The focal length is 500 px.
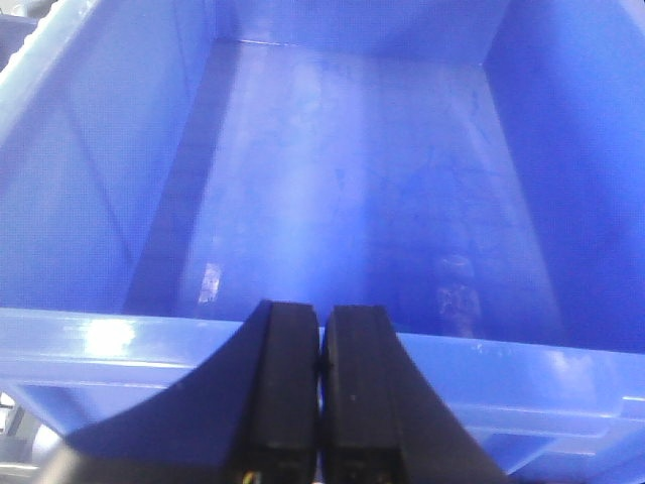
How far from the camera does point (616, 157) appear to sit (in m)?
0.322

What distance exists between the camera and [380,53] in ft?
1.847

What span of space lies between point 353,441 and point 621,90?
0.336 metres

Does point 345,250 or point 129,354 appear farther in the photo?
point 345,250

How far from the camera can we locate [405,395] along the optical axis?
83 mm

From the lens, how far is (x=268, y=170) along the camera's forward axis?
0.435 meters

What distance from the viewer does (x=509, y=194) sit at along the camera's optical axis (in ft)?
1.440

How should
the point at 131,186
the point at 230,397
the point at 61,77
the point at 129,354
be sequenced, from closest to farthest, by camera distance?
the point at 230,397 < the point at 129,354 < the point at 61,77 < the point at 131,186

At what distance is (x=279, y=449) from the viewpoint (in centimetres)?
7.4

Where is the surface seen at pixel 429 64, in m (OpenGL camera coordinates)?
(0.135, 0.176, -0.566)

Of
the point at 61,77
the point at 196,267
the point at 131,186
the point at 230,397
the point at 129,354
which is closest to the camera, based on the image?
the point at 230,397

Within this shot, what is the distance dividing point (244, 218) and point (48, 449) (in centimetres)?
19.9

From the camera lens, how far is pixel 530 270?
386 millimetres

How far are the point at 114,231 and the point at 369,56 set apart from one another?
367mm

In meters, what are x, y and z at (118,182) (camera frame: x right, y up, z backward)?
(-0.122, 0.023, -0.317)

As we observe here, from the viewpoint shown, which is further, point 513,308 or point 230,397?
point 513,308

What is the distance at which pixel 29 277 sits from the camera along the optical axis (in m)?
0.226

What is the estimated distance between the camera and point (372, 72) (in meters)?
0.547

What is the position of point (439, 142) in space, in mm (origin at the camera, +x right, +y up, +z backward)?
(125, 73, -480)

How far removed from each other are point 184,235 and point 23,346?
236 millimetres

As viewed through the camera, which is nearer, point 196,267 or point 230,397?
point 230,397

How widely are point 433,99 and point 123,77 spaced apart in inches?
12.86

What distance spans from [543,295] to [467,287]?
0.186 ft
